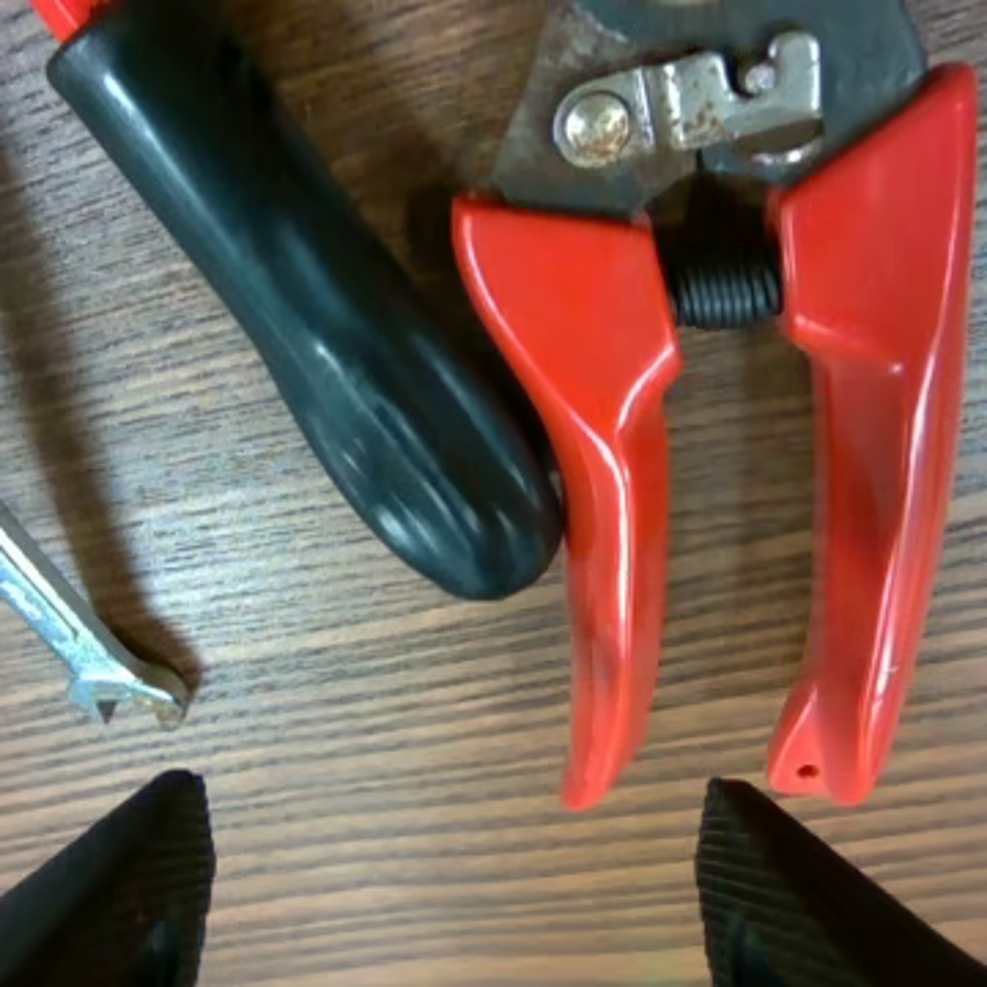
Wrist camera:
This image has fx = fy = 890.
The gap between the jaw tips and the red handle near (560, 272) is about 5.9 centimeters.
